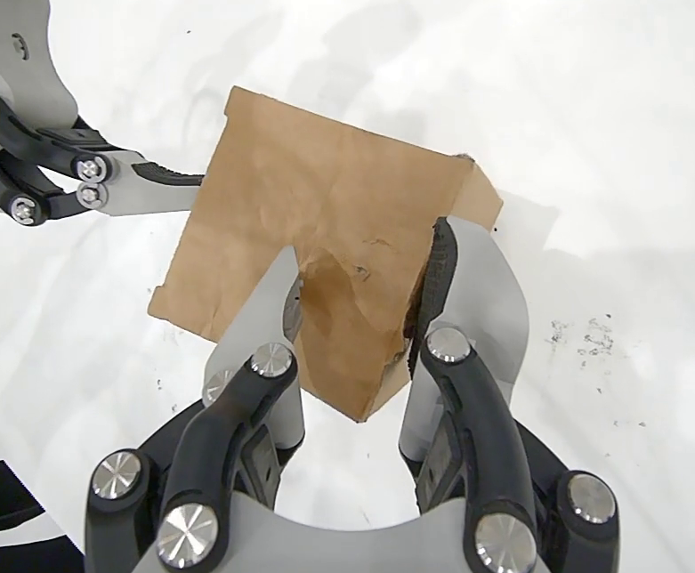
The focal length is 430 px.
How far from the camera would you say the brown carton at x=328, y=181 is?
12.6 centimetres
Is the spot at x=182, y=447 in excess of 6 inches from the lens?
No
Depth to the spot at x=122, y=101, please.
33.1 centimetres
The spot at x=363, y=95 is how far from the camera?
22.6 centimetres
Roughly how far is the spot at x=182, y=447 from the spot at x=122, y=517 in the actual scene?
1.3 centimetres
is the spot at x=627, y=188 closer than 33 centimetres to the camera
Yes
